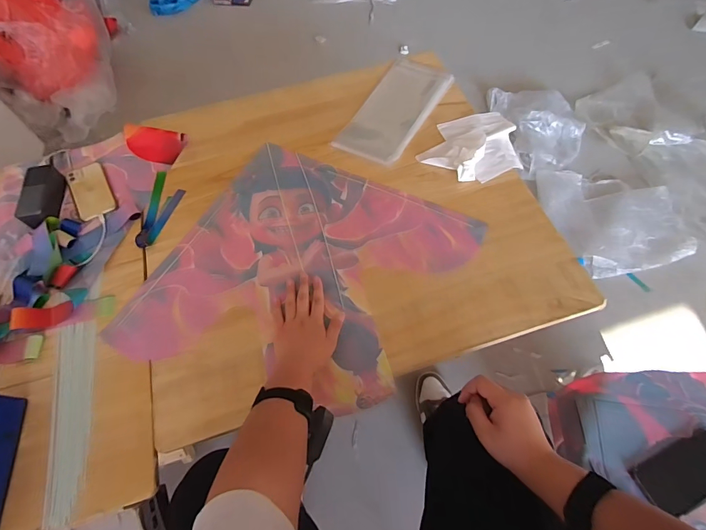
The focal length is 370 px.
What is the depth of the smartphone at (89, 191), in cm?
82.4
